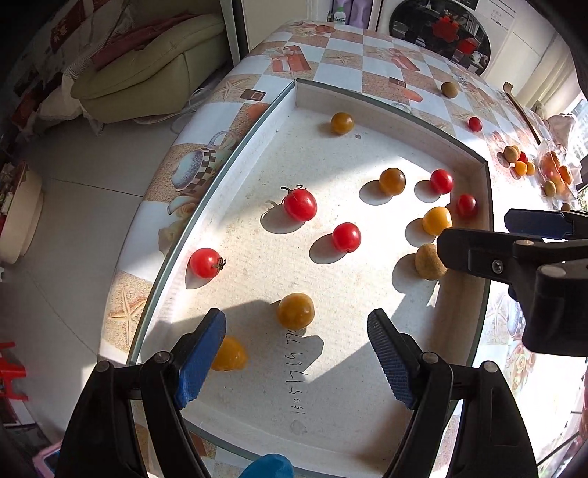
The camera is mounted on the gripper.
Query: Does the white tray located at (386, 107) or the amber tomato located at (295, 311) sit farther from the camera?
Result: the white tray
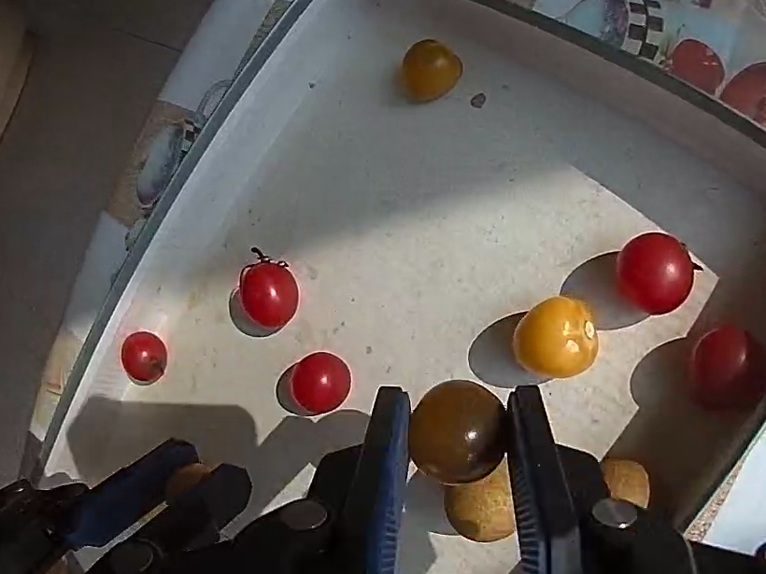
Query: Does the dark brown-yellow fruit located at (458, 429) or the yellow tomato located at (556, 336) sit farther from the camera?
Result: the yellow tomato
